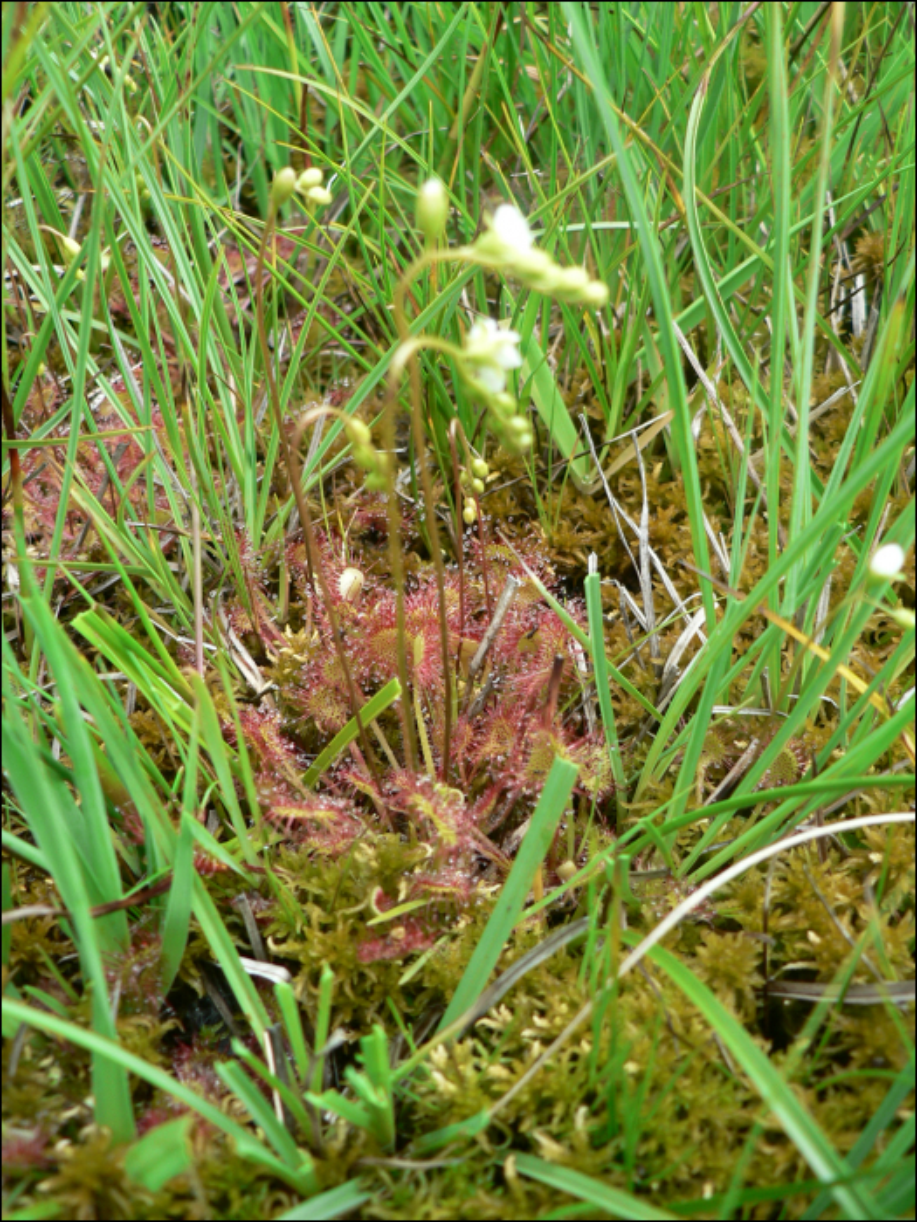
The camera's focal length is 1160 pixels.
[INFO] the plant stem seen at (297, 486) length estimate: 9.3 cm.
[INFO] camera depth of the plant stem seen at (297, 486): 17.9 cm.
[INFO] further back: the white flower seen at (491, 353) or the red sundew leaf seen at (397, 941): The red sundew leaf.
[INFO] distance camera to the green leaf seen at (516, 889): 15.4 cm.
